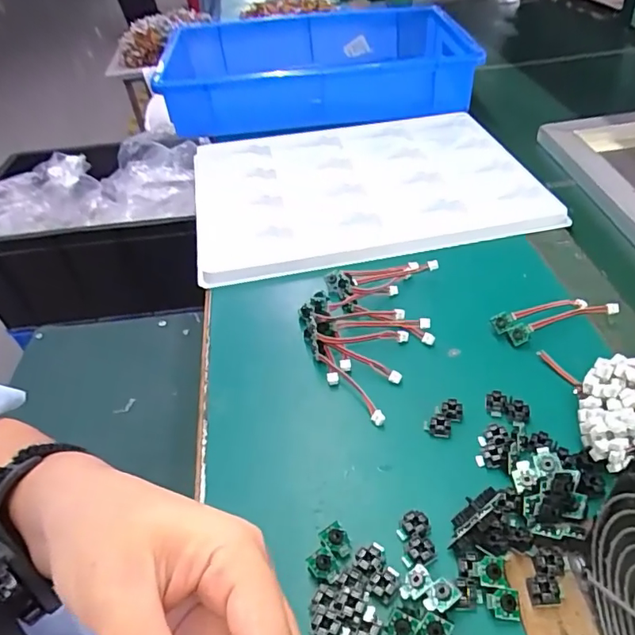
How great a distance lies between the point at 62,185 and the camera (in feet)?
3.734

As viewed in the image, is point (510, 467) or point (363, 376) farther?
point (363, 376)

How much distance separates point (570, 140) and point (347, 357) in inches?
17.66

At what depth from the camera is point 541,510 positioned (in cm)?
27.7

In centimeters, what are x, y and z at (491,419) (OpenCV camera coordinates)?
(11.9, 7.0, 34.1)

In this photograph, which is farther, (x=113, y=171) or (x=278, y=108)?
(x=113, y=171)

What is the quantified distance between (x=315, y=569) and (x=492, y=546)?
96 mm

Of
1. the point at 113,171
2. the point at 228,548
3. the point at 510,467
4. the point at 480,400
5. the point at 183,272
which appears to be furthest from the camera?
the point at 113,171

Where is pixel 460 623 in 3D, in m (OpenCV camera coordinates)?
(0.073, 0.156, 0.248)

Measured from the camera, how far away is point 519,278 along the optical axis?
45.3 cm

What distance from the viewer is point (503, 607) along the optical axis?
24.3 cm

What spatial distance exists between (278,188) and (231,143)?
0.395ft

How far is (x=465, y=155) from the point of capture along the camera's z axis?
646 mm

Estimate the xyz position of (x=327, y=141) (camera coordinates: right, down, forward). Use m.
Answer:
(0.014, -0.225, 0.699)

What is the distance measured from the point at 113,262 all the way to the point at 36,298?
19.7 cm

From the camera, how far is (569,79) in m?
0.960

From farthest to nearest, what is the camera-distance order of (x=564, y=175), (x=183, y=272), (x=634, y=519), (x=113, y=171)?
(x=113, y=171)
(x=183, y=272)
(x=564, y=175)
(x=634, y=519)

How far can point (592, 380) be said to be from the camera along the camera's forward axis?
310mm

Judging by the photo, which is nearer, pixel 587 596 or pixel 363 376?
pixel 587 596

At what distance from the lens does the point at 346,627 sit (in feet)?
0.796

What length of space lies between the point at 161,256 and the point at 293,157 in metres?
0.510

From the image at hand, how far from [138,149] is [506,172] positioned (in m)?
0.906

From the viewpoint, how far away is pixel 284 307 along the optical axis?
0.486 metres
